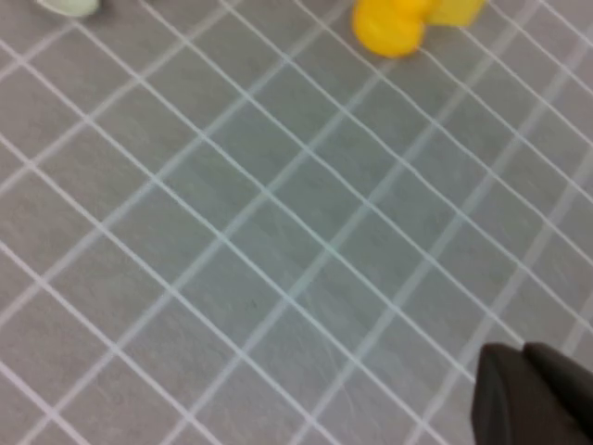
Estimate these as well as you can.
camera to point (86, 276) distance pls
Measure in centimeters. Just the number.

28.9

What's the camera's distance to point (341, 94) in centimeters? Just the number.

36.8

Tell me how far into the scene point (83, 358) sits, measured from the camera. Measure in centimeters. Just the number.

27.7

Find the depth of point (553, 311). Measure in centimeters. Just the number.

35.8

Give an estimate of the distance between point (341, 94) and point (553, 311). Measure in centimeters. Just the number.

19.5

